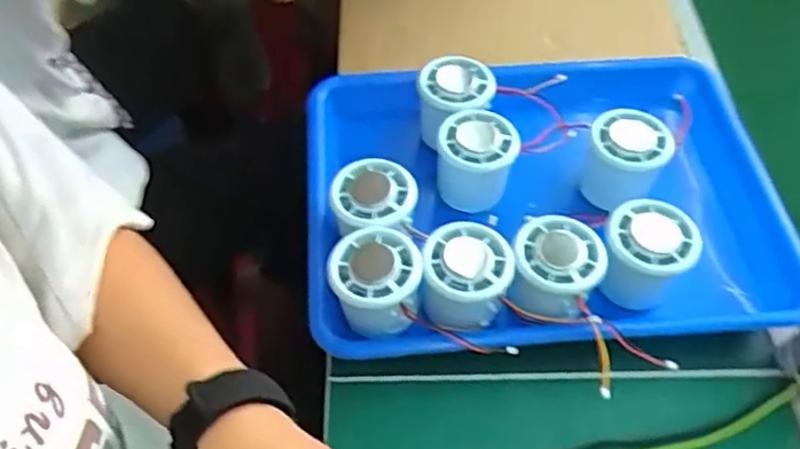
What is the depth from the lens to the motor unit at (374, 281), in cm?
43.9
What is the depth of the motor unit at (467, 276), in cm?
44.4
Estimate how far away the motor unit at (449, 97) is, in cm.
53.6
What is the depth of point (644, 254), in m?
0.432
